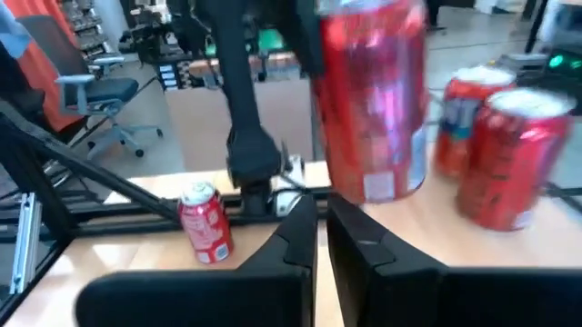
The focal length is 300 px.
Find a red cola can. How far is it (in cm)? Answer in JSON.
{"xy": [522, 127], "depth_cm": 22.8}
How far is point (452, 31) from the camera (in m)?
5.12
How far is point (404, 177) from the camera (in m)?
0.18
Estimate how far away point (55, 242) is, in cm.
52.3
